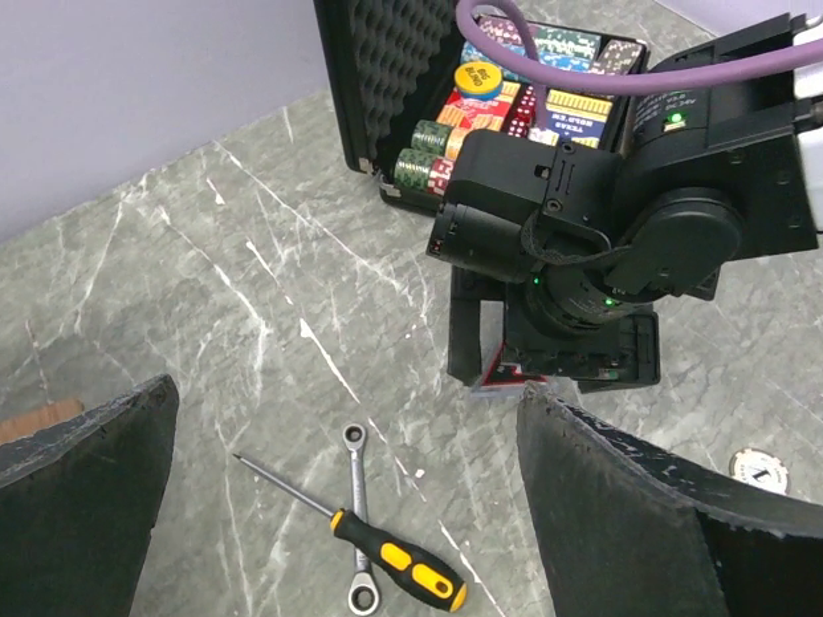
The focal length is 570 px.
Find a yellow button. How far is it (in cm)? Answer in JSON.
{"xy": [477, 76], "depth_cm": 61.6}
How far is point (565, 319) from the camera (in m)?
0.32
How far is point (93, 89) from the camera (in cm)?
55.2
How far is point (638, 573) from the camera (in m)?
0.08
